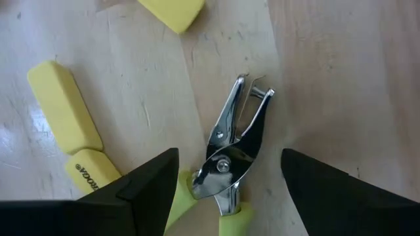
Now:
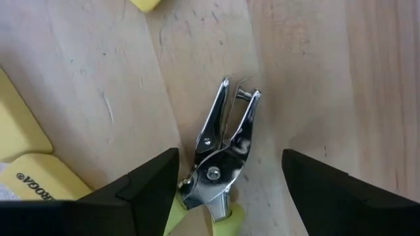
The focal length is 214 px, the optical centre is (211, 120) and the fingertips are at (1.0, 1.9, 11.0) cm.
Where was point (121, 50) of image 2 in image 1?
[160, 66]
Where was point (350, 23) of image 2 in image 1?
[384, 36]
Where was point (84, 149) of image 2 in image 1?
[126, 150]
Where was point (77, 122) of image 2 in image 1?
[122, 127]
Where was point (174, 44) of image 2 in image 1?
[203, 61]
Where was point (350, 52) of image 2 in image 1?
[385, 65]
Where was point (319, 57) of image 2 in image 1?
[347, 68]
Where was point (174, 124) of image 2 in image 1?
[200, 131]
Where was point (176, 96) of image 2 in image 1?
[203, 106]
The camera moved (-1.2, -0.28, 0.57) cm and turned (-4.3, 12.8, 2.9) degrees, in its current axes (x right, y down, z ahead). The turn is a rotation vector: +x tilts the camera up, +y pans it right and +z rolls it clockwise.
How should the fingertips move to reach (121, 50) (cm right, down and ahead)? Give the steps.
Match in image 1: (160, 66)
Lens distortion: small
With the camera's turn undone = (160, 66) rotated by (4.3, -12.8, -2.9) degrees = (100, 47)
Shift in x = 100 − 121 = -21 px
Pixels from centre = 100 − 211 = -111 px
Depth = (focal length × move right − pixels from centre × move ahead) ÷ shift = (214 × (-1.2) − (-111) × 0.57) ÷ (-21) = (-256.8 − (-63.27)) ÷ (-21) = -193.53 ÷ (-21) = 9.2 cm
Right of the camera = (x − centre x) × depth ÷ focal length = (121 − 211) × 9.2 ÷ 214 = -3.9 cm
Down from the camera = (y − centre y) × depth ÷ focal length = (50 − 120) × 9.2 ÷ 214 = -3.0 cm
Offset = (right, down, depth) − fingertips = (-3.9, -3.0, 9.2) − (1.0, 1.9, 11.0) = (-4.9, -4.9, -1.8) cm
Between the fingers? no
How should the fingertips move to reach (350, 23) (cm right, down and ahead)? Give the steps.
Match in image 1: (384, 36)
Lens distortion: small
With the camera's turn undone = (384, 36) rotated by (4.3, -12.8, -2.9) degrees = (316, 23)
Shift in x = 316 − 350 = -34 px
Pixels from centre = 316 − 211 = 105 px
Depth = (focal length × move right − pixels from centre × move ahead) ÷ shift = (214 × (-1.2) − 105 × 0.57) ÷ (-34) = (-256.8 − 59.85) ÷ (-34) = -316.65 ÷ (-34) = 9.3 cm
Right of the camera = (x − centre x) × depth ÷ focal length = (350 − 211) × 9.3 ÷ 214 = 6.0 cm
Down from the camera = (y − centre y) × depth ÷ focal length = (23 − 120) × 9.3 ÷ 214 = -4.2 cm
Offset = (right, down, depth) − fingertips = (6.0, -4.2, 9.3) − (1.0, 1.9, 11.0) = (5.0, -6.1, -1.7) cm
Between the fingers? no
